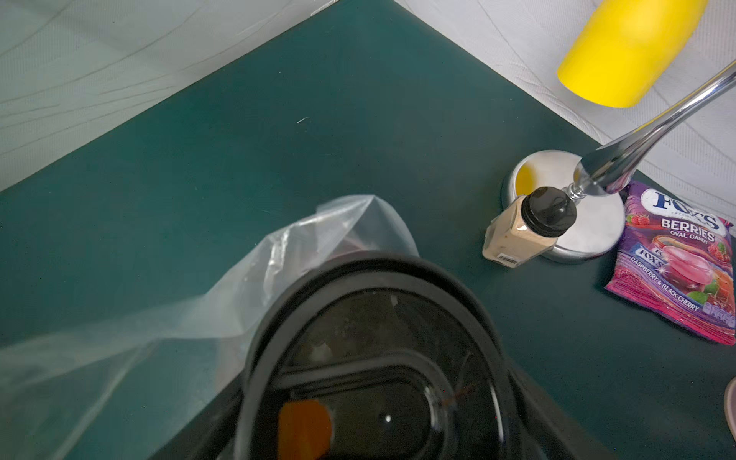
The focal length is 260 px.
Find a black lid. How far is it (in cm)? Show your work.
Position in the image: (548, 206)
Endpoints: (531, 228), (566, 193)
Span in the image = √((566 − 531)² + (228 − 193)²) = 49 px
Real span ≈ 4.3 cm
Depth = focal length × real span / span in the image = 260 × 4.3 / 49 = 22.8 cm
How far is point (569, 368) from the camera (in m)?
0.282
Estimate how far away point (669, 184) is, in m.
0.366
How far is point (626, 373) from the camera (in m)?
0.282
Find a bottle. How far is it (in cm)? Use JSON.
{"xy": [525, 230], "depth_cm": 25.0}
